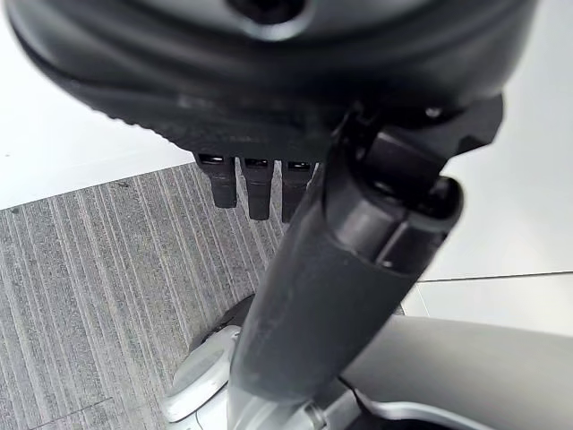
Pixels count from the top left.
I need the depth offset of the spot at pixel (51, 161) relative to the spot at pixel (346, 374), please.
Answer: approx. 39 cm
What's the distance to the spot at pixel (188, 323) from the camera position?
Answer: approx. 52 cm
I need to know: is the spot at pixel (364, 277) nearer the camera than the spot at pixel (528, 288) is? True or false?
Answer: true
